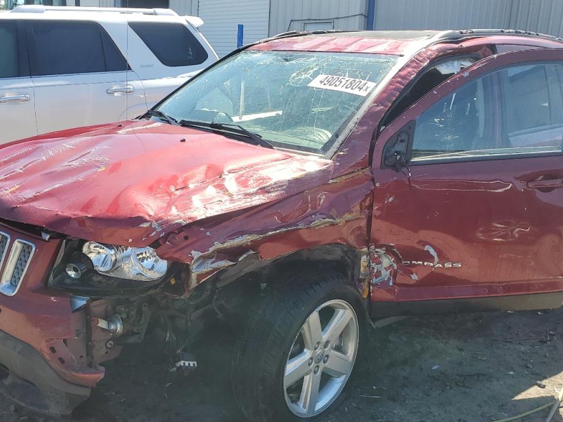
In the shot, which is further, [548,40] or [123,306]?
[548,40]

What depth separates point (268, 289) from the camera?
9.43 feet

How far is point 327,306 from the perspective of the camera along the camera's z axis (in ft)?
9.78

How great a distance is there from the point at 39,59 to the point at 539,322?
16.3 feet

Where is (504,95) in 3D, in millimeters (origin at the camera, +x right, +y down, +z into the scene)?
(1251, -649, 3681)

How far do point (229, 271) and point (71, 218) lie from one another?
2.17 feet

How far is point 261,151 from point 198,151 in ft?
0.99

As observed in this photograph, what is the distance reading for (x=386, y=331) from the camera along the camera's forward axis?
4.18 meters

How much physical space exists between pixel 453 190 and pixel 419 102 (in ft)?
1.56

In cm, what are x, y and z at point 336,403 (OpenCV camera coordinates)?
(28, 97, 324)

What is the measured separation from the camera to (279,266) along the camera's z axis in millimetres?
2948

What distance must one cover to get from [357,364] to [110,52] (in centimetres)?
462

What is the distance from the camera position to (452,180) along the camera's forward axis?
3.30 m

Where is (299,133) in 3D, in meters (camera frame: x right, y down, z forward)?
(0.09, -0.39, 3.28)

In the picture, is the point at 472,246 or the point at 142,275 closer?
the point at 142,275

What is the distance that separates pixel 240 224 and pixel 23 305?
900mm

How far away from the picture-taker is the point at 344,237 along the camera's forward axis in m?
2.98

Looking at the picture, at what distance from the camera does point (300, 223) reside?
9.14 ft

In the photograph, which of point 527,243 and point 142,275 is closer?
point 142,275

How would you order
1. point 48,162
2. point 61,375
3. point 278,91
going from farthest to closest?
1. point 278,91
2. point 48,162
3. point 61,375

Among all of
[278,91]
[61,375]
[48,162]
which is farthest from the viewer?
[278,91]

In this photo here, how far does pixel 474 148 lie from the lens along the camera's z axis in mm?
3490

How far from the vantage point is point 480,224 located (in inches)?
134
